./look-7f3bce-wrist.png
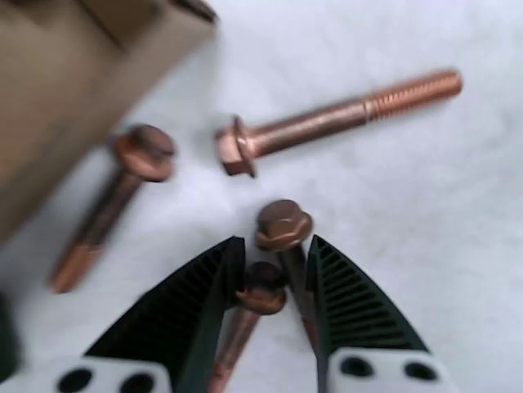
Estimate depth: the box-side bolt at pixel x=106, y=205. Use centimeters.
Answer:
12 cm
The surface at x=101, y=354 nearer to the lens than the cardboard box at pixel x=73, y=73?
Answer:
Yep
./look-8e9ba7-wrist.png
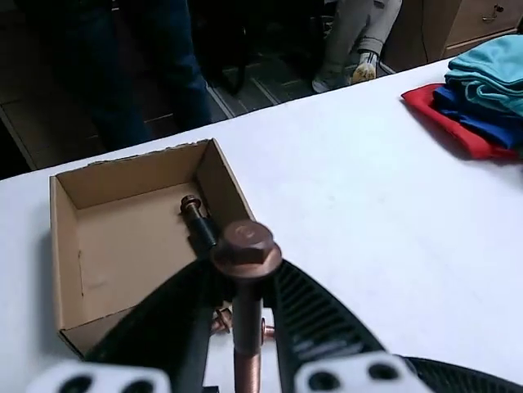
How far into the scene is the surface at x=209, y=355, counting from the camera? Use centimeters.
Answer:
28 cm
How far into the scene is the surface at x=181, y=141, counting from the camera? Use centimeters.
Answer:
44 cm
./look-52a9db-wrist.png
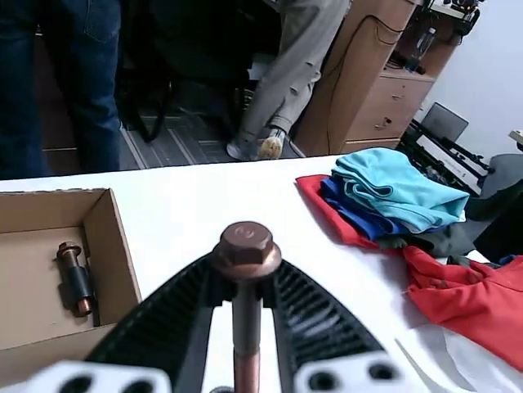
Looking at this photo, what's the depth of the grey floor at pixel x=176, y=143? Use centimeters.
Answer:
175 cm
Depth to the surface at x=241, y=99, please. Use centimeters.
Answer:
204 cm
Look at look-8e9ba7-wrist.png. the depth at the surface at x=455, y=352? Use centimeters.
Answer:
29 cm
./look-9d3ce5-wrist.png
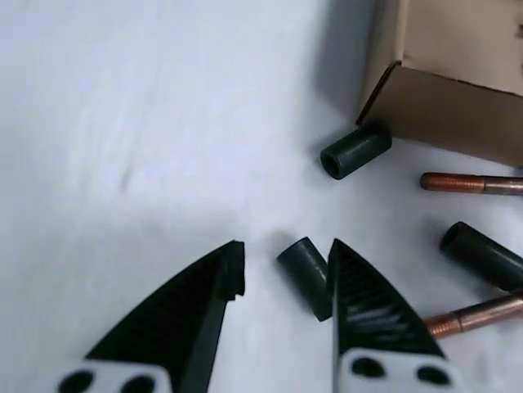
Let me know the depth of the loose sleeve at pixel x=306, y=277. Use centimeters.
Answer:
16 cm
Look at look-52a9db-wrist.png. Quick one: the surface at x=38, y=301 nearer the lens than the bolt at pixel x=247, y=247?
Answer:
Nope
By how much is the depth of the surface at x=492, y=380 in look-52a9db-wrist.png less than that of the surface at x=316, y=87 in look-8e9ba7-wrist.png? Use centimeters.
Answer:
137 cm
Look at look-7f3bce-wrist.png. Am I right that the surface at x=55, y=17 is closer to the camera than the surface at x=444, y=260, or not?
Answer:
Yep
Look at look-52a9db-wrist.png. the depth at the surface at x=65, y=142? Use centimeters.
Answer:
110 cm
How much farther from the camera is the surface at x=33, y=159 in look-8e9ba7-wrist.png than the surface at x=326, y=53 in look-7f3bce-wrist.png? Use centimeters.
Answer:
91 cm
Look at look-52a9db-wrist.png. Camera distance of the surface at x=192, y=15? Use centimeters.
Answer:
161 cm
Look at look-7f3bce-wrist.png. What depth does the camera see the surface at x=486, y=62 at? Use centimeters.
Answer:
12 cm
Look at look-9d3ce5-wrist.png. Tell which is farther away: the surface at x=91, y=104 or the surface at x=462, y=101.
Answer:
The surface at x=91, y=104
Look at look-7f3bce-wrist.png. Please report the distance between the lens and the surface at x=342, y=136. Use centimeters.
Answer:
12 cm
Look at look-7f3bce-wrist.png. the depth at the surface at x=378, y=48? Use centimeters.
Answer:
11 cm
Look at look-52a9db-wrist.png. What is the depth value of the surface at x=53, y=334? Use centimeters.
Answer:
30 cm
